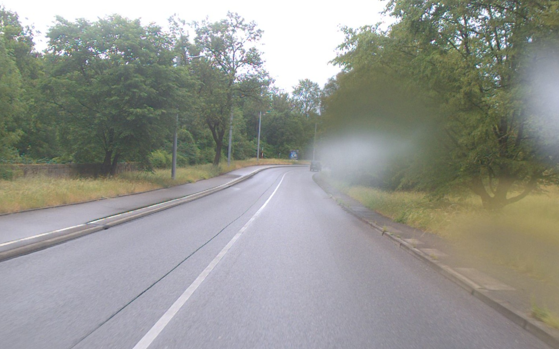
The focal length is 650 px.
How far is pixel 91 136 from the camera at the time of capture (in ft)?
125

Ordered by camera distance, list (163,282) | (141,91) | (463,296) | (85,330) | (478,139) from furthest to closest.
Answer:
(141,91) > (478,139) > (163,282) > (463,296) > (85,330)

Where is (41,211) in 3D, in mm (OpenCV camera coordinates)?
(-7164, 1067, 19945)

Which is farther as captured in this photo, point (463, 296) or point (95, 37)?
point (95, 37)

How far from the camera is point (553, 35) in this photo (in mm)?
18308

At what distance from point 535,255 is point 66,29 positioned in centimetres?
3610

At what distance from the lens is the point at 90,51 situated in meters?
41.8

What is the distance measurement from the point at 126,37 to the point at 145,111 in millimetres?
6005

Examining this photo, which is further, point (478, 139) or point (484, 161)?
point (484, 161)

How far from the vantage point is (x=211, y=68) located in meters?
65.8

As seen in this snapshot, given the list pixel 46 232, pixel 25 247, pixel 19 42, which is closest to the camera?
pixel 25 247

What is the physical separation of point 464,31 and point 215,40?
141 feet

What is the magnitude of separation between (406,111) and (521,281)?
571 inches

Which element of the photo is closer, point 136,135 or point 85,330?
point 85,330

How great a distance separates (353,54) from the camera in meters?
26.5

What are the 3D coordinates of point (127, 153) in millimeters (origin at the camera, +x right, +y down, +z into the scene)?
(-9005, -1192, 38968)

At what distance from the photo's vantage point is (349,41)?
26.9 meters

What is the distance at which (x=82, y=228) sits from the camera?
16148 mm

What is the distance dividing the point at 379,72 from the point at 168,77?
1818 cm

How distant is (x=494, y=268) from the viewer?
10790 mm

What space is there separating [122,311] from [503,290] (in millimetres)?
4860

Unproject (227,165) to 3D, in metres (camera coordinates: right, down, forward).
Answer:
(-6.19, -1.00, 78.00)

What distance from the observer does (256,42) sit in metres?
72.2
